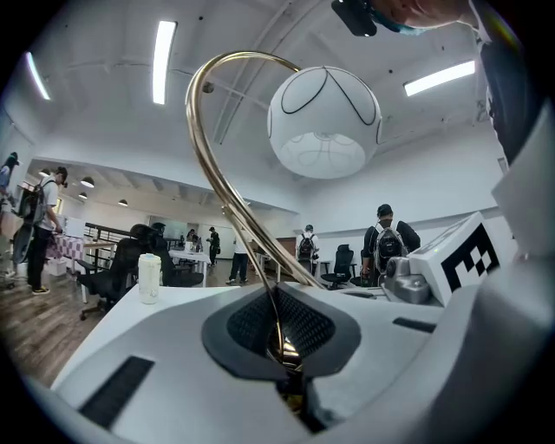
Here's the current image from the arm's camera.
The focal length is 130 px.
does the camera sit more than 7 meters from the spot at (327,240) No
